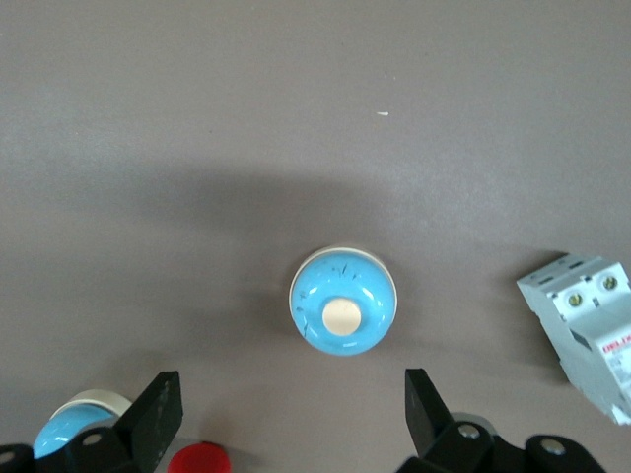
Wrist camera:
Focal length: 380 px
Question: Quick one: is the grey circuit breaker leftward of the tool tip? Return JSON.
Answer: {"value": false}

Question: How should I move — left/right, up/down — so the gripper aims at the bell in cm? Return JSON. Count left and down as positive.
Answer: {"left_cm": -2.4, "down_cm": -1.7}

Question: In the direction the fingers point, how far is the bell ahead of the jaws in cm? Return JSON.
Answer: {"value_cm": 3.4}

